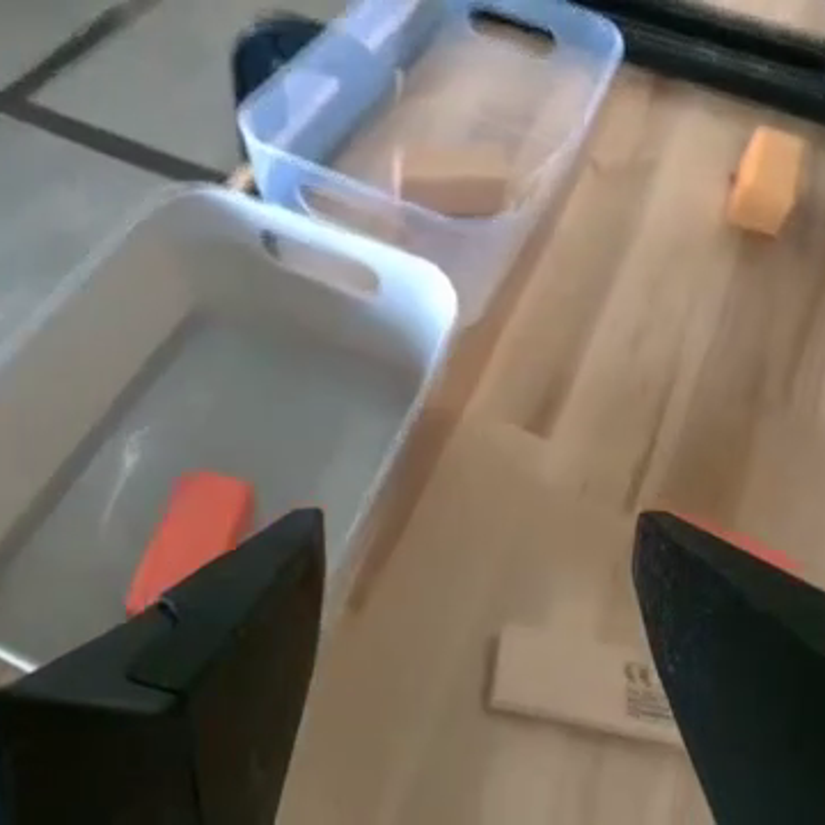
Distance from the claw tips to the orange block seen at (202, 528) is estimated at nineteen centimetres.
